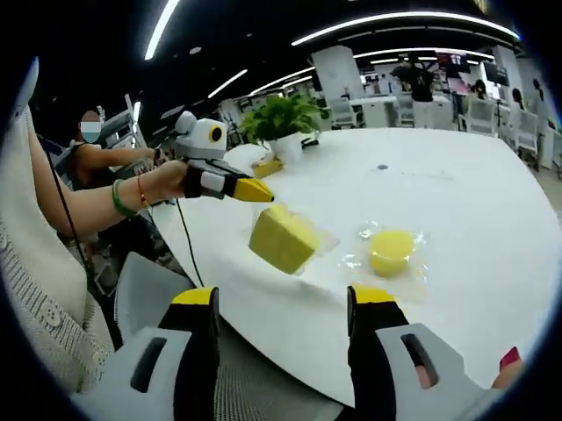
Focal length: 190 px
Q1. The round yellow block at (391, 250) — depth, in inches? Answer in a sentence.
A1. In this image, the depth of the round yellow block at (391, 250) is roughly 9.6 inches.

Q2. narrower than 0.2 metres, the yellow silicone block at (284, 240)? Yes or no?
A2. yes

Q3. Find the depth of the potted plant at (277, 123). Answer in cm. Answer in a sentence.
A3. The range from the camera to the potted plant at (277, 123) is 67.9 centimetres.

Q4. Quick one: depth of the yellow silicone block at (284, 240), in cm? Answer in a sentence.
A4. Seen from the camera, the yellow silicone block at (284, 240) lies at a depth of 23.5 centimetres.

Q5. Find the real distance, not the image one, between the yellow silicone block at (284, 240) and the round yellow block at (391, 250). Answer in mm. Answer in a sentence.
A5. As the crow flies, the yellow silicone block at (284, 240) to the round yellow block at (391, 250) is 166 millimetres.

